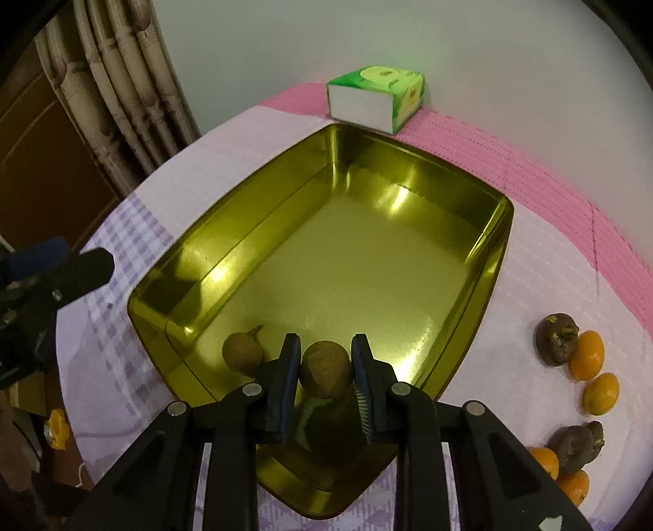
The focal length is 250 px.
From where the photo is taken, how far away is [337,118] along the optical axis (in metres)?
0.291

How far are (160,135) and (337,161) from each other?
923 mm

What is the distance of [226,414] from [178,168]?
331 mm

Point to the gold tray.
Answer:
(495, 244)

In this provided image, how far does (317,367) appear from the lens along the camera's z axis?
10.4cm

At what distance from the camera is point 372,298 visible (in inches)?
6.66

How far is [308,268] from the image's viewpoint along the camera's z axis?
0.604 feet

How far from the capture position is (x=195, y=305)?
174mm

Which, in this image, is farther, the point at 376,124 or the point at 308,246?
the point at 376,124

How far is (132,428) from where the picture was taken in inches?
5.10

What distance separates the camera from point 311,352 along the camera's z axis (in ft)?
0.356

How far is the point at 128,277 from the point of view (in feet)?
0.643

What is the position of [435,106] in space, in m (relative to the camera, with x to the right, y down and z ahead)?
(0.171, -0.267, 0.298)

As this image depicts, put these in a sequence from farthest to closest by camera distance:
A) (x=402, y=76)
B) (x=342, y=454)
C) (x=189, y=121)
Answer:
(x=189, y=121) > (x=402, y=76) > (x=342, y=454)

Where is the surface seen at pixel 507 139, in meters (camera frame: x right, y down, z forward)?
(0.265, -0.203, 0.254)

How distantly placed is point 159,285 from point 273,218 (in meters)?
0.109

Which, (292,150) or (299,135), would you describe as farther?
(299,135)

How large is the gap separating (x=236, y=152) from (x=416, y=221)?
0.230 meters
